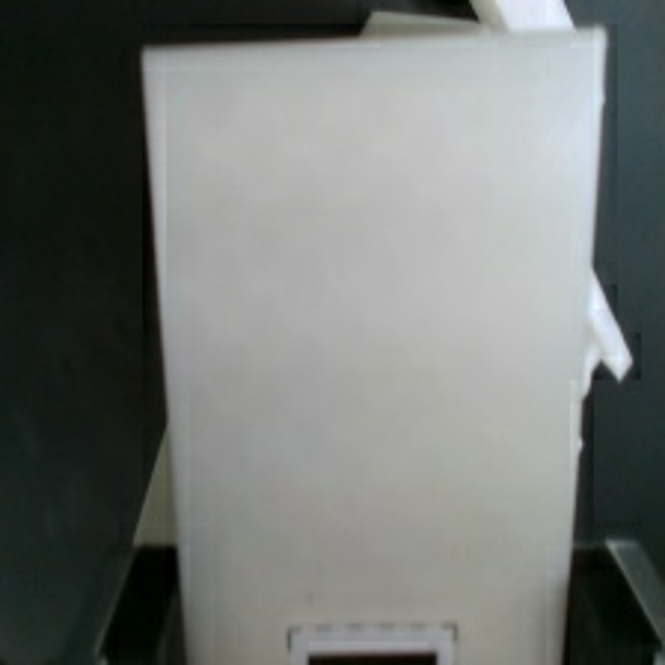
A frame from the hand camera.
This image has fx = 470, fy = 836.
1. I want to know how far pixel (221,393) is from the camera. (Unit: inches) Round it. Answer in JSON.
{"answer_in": 3}
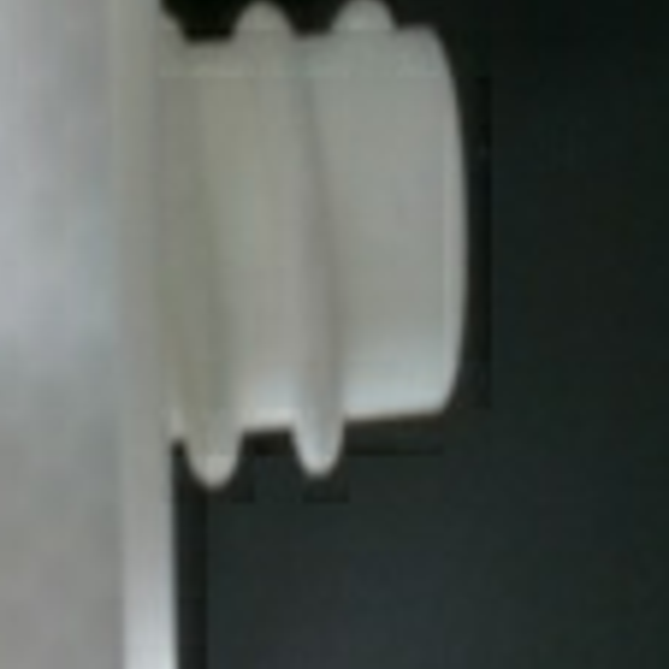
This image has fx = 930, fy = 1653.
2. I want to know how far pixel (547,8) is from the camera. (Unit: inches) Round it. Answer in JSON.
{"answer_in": 5}
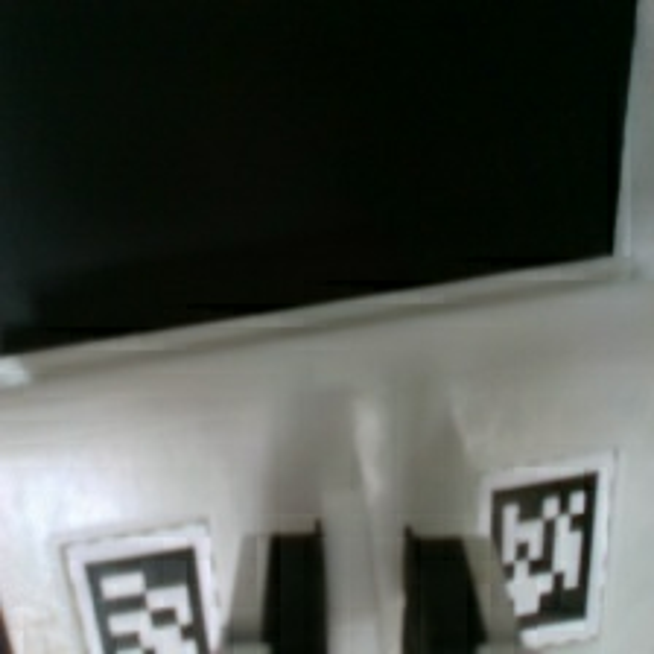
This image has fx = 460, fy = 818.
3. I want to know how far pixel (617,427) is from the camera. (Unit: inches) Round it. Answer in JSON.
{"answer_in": 3}
